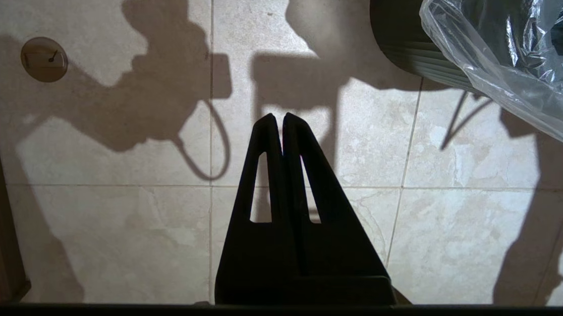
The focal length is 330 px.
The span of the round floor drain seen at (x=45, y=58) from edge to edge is 5.9 centimetres.
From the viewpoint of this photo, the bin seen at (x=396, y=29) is 37.5 centimetres away.
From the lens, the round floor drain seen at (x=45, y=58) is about 43.4 centimetres away.
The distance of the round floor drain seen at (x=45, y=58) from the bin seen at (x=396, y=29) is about 44.6 centimetres.
